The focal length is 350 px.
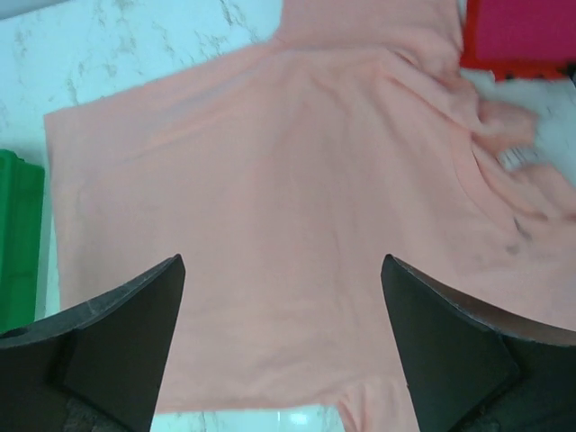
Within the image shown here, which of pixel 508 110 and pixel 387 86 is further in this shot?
pixel 387 86

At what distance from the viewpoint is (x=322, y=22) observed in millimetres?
410

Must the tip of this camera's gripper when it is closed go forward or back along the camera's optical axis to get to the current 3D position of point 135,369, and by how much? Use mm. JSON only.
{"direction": "back", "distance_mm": 47}

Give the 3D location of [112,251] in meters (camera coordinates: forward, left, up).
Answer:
(0.499, 0.247, -0.049)

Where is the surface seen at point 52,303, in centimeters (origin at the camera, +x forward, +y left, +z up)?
(53.4, 35.9, -13.3)

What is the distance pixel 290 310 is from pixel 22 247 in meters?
0.423

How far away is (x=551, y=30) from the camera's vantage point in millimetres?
251

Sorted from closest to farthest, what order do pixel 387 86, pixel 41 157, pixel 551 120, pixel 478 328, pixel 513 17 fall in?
pixel 478 328, pixel 513 17, pixel 551 120, pixel 387 86, pixel 41 157

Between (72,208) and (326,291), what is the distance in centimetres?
40.8

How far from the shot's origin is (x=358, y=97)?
389 mm

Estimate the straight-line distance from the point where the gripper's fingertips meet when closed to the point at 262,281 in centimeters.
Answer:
27.3

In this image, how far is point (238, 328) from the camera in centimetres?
42.2

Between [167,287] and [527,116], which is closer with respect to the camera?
[167,287]

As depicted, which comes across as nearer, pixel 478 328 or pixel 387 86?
pixel 478 328

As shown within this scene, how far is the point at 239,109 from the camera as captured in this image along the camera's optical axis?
441 millimetres

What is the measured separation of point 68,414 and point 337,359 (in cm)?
34.3

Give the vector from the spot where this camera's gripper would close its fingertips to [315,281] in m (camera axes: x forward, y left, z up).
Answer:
(0.244, -0.034, -0.051)

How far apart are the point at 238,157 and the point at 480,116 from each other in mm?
269

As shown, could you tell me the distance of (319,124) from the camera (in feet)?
1.321

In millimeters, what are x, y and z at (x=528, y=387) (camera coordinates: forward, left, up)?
(60, -42, -29)

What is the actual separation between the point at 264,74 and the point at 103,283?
0.366 m

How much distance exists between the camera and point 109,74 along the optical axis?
20.57 inches

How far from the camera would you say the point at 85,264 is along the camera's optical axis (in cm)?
51.6

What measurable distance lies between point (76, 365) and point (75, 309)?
23mm

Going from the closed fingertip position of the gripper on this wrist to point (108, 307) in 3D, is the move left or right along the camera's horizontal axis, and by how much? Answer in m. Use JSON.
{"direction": "left", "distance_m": 0.045}

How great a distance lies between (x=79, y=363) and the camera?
0.075 m

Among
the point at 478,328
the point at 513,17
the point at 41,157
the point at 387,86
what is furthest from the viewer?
the point at 41,157
